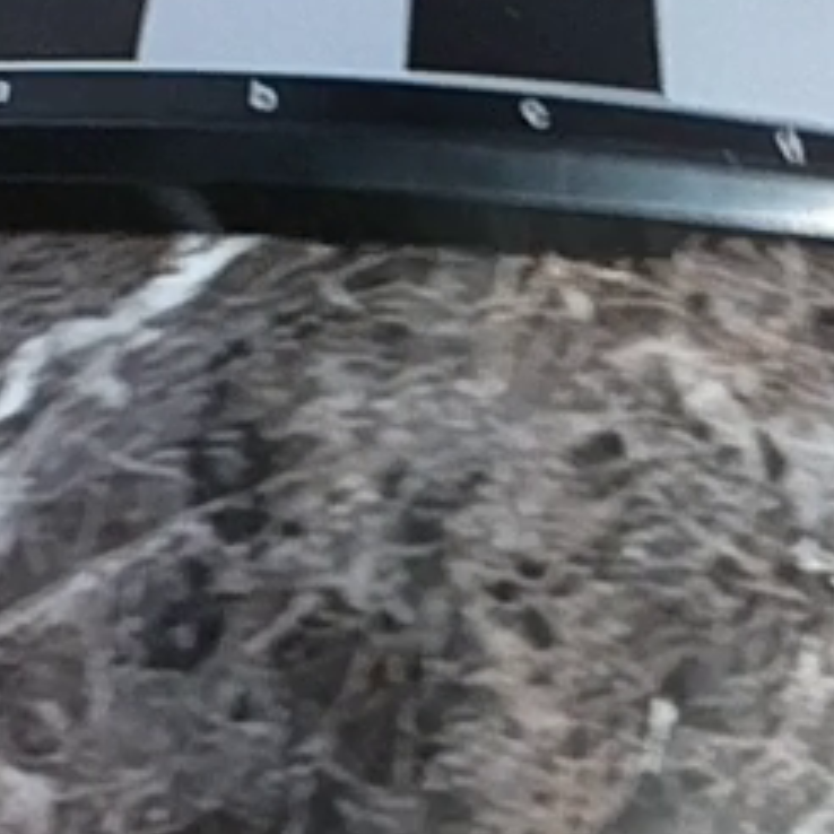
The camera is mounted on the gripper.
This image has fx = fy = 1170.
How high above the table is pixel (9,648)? 0.0 centimetres
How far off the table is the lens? 13.0 centimetres
